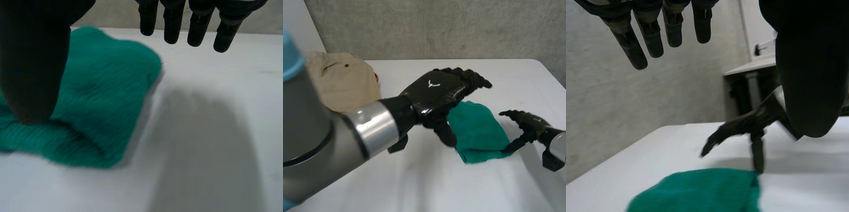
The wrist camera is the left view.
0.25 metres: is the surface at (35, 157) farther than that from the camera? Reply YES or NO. NO
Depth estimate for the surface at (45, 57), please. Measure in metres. It's 0.068 metres away.
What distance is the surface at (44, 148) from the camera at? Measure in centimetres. 13.1 centimetres.
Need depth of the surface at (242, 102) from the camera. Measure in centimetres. The camera is 19.2 centimetres from the surface at (242, 102).
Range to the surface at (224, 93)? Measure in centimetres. Estimated at 21.0 centimetres.
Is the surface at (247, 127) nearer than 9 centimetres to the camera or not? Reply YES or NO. NO
